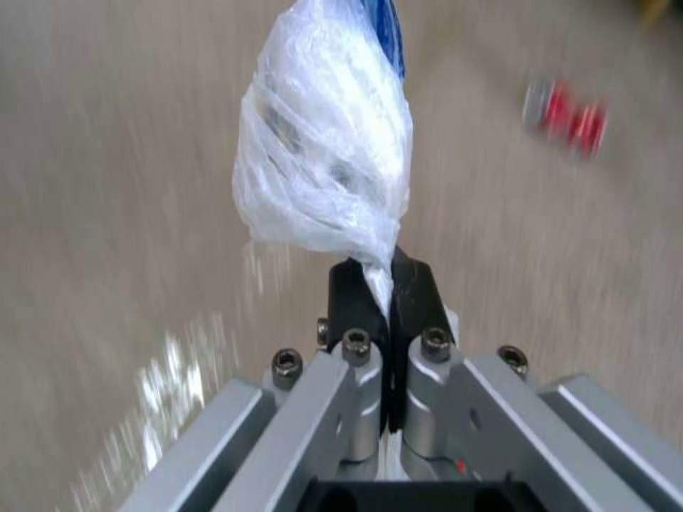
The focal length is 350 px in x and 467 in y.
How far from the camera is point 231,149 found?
39.3 centimetres

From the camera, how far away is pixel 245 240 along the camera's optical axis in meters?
0.358

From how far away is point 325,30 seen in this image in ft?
0.338

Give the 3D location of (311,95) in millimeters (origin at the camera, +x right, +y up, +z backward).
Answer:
(-10, 35, -100)

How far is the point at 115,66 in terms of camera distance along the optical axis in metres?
0.391

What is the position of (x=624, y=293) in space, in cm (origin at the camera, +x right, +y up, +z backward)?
(38.9, -3.7, -47.9)

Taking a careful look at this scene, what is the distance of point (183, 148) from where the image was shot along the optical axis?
377 mm

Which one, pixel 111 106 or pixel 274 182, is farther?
pixel 111 106

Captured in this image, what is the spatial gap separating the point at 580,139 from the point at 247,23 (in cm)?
54.1

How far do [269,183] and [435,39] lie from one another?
56.4cm

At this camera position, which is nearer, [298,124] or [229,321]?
[298,124]

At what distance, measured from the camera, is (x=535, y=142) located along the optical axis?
0.548 meters

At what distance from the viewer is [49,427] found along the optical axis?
0.860 feet

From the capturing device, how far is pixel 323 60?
101 millimetres

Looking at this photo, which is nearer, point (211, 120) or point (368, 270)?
point (368, 270)

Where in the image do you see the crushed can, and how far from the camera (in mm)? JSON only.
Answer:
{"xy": [565, 116], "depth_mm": 565}

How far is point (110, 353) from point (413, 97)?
1.442 feet

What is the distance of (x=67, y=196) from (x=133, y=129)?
82 mm
